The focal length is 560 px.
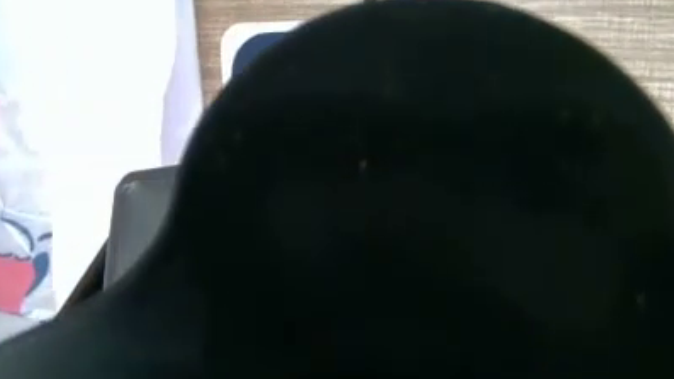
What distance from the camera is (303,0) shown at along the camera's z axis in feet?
0.762

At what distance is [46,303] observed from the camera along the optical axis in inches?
9.17

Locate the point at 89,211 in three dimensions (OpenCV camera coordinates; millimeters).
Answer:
(-106, 9, 227)

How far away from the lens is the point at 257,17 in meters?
0.231

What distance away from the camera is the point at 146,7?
0.226 m

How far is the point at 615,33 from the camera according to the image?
0.771 feet

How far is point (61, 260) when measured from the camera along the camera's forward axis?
230 millimetres

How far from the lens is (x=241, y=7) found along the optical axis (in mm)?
232

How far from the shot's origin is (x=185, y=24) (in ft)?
0.751

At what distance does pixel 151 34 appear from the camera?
22.7cm
